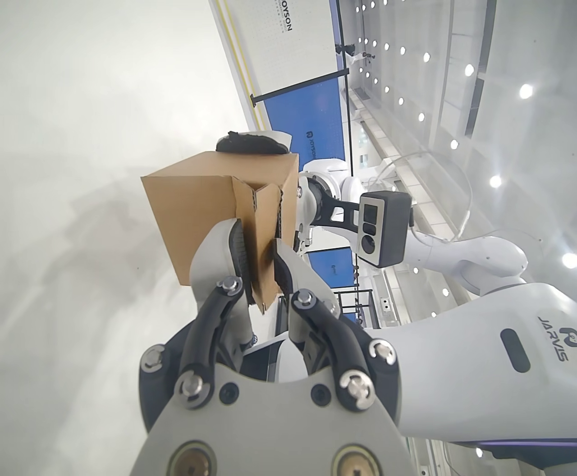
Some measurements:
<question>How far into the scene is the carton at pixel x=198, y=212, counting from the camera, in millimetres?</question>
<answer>Around 129 mm</answer>
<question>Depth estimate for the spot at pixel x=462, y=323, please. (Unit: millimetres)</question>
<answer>Around 387 mm</answer>
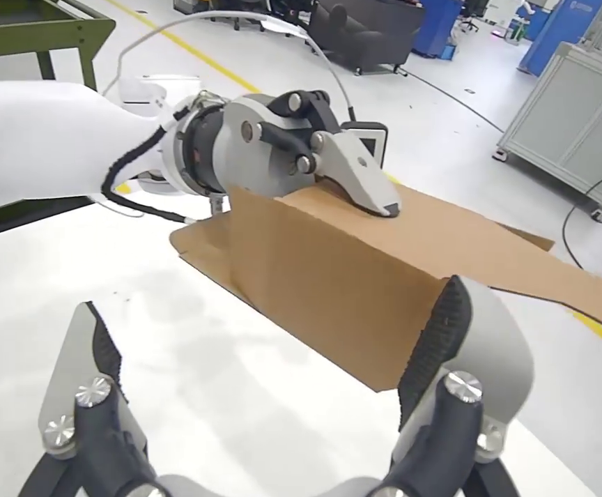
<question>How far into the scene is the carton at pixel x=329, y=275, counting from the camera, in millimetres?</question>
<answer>Around 159 mm</answer>
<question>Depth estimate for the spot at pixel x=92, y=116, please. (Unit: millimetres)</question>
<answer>Around 215 mm</answer>
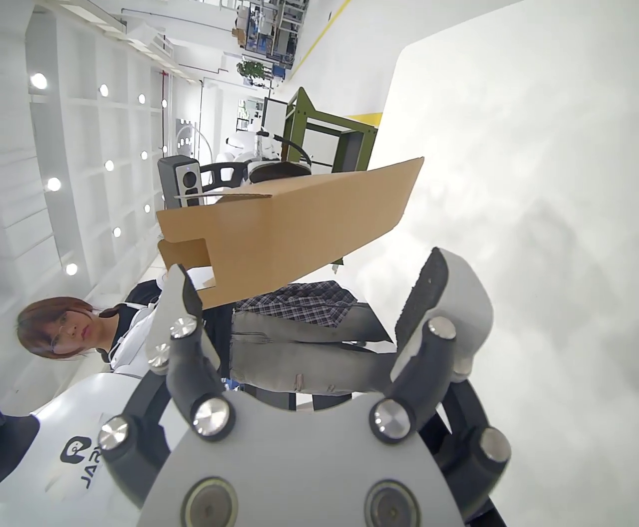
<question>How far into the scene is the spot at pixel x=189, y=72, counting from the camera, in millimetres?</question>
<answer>Around 5511 mm</answer>
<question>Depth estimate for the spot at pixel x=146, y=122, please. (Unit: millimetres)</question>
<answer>Around 5438 mm</answer>
